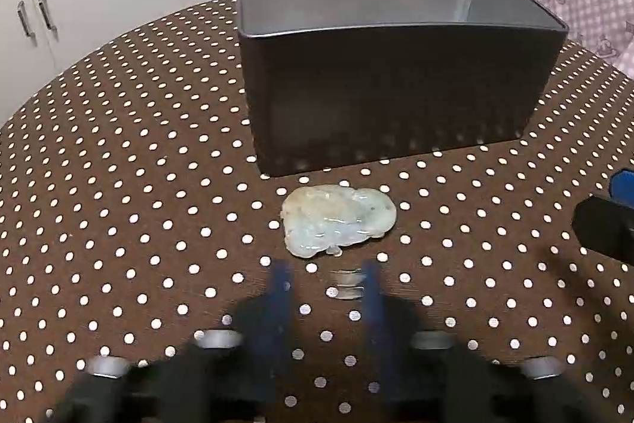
[request] Compare the true physical dimensions of the box @ (371, 53) and the white charm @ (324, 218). Which is smaller?
[reply] the white charm
[request] What displacement of the white charm @ (324, 218), in camera-frame left/right, up/down and forward/back, would make it coincide with the box @ (371, 53)? Give it in inches.
[reply] 0.6 inches to the right, 2.2 inches up, 0.6 inches back
